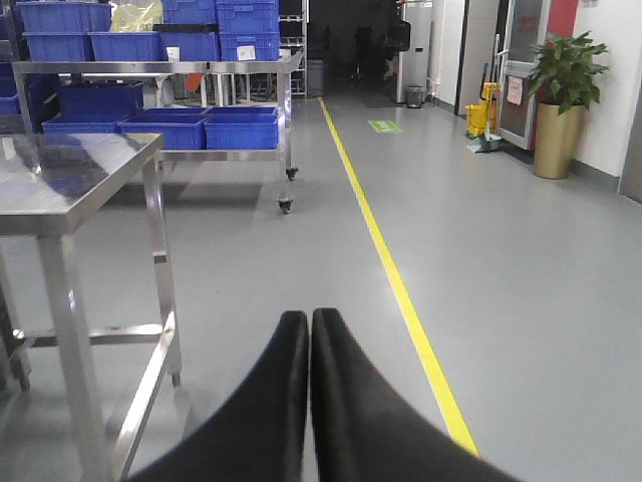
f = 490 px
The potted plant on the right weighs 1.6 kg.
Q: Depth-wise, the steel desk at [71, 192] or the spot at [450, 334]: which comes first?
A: the steel desk at [71, 192]
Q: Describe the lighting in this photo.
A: Bright and fairly even
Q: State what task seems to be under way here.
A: No task is clearly under way, as the dark prongs at the bottom aren't holding anything visible.
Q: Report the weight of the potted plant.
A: 1.6 kg
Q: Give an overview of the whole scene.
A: This is an indoor work area with a smooth grey floor and a yellow line running away from the camera. Metal tables stand on the left, with blue plastic containers stacked on and below the farther one. On the right there is a potted plant near a white wall, and a dark two-pronged shape pokes up at the bottom of the view.
